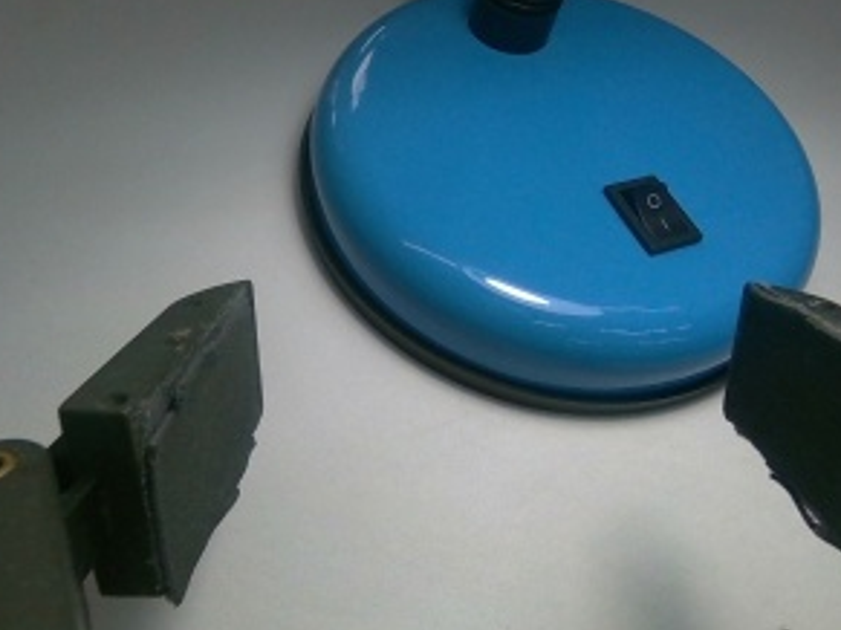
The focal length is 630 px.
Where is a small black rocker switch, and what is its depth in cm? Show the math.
Pixel: (654, 212)
Opposite edges: (628, 182), (677, 246)
Span in the image = √((677 − 628)² + (246 − 182)²) = 81 px
Physical span ≈ 2.0 cm
Depth = focal length × physical span ÷ span in the image = 630 × 2.0 ÷ 81 = 15.6 cm
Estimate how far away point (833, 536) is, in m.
0.077
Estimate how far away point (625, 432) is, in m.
0.144
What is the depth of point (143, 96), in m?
0.183
